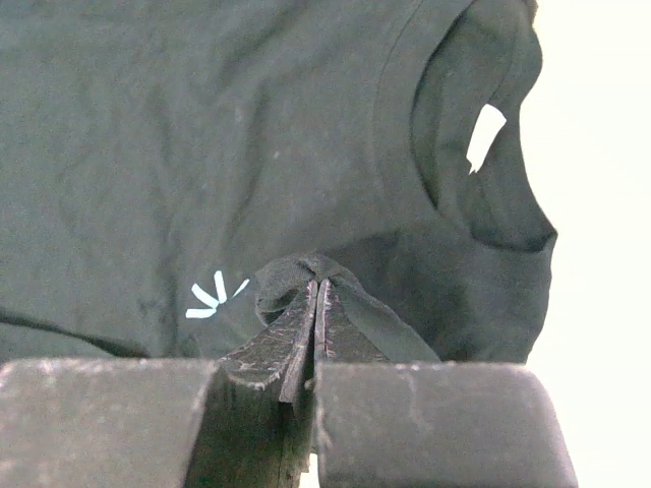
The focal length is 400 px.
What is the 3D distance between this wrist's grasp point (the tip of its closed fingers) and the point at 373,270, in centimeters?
10.5

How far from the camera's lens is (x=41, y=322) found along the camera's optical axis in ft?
0.91

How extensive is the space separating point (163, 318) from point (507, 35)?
26.8 centimetres

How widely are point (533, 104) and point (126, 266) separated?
27.4cm

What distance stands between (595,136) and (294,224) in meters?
0.18

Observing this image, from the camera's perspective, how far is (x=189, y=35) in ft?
0.77

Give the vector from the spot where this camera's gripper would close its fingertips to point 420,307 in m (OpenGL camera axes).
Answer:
(0.059, -0.022, -0.099)

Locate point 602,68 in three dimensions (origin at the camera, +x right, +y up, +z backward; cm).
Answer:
(15.3, 9.9, -22.5)

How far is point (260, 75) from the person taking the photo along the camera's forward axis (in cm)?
23.8

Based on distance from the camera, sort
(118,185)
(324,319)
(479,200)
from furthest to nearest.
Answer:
(118,185) > (479,200) > (324,319)

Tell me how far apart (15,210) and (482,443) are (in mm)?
328

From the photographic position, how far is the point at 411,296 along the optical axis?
248 mm

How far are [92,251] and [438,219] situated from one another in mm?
227

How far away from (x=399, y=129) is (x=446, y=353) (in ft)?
0.46

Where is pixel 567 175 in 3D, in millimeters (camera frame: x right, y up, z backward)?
(138, 40, -235)

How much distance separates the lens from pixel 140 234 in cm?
25.9

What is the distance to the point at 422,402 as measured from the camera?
0.104ft

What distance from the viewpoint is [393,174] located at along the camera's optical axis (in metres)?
0.24

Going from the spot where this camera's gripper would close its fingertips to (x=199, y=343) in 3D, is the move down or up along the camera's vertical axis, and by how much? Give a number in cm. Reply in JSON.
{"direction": "down", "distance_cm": 5.0}

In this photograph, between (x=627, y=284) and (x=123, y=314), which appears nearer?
(x=627, y=284)

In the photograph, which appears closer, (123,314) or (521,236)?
(521,236)

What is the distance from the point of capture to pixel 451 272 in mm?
242

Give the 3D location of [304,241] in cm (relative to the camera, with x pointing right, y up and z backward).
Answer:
(-1.8, 0.0, -25.2)

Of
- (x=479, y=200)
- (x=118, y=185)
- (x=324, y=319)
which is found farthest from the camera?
(x=118, y=185)

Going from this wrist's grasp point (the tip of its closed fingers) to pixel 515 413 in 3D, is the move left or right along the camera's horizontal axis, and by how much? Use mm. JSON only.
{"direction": "right", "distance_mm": 20}

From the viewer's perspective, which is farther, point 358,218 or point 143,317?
point 143,317

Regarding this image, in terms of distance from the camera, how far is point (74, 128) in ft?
0.83
